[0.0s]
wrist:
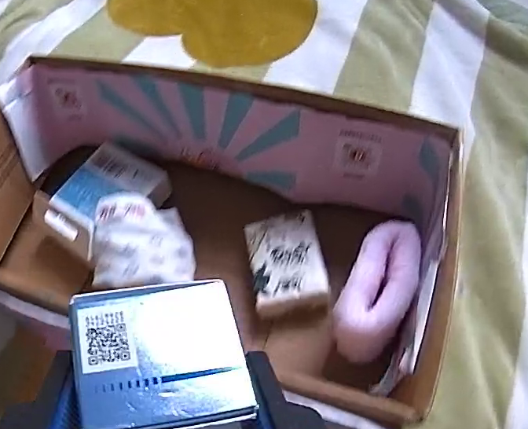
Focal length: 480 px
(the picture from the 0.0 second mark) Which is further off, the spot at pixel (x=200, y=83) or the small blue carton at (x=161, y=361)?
the spot at pixel (x=200, y=83)
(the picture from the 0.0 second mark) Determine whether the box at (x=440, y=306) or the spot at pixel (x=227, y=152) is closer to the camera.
the box at (x=440, y=306)
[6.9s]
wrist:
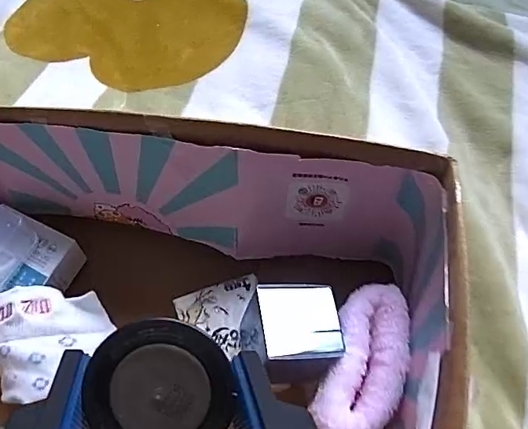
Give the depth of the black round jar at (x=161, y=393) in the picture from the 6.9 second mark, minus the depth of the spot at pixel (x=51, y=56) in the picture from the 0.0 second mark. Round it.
-0.22 meters
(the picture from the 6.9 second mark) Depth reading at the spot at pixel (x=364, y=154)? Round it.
0.21 meters
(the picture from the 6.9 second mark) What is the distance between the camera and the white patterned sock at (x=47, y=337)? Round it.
0.21 meters
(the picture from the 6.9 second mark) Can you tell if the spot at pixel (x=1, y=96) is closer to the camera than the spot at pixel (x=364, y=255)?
no
